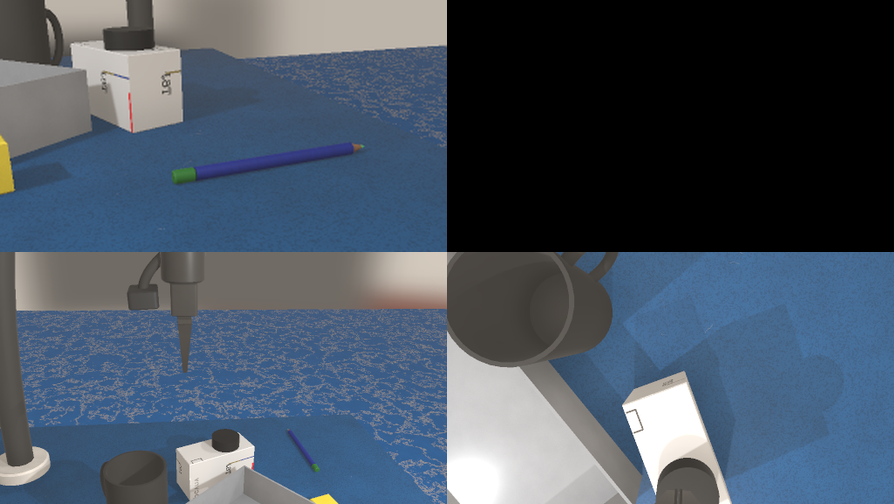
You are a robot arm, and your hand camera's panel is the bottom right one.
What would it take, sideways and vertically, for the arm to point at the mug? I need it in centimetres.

14.2 cm to the left, then 8.5 cm up

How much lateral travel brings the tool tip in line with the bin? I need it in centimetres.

18.4 cm to the left

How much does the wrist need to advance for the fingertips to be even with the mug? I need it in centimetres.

18.3 cm

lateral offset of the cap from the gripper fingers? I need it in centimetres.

0.6 cm to the right

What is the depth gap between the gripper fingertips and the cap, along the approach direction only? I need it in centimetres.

11.8 cm

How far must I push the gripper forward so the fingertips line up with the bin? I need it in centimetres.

19.5 cm

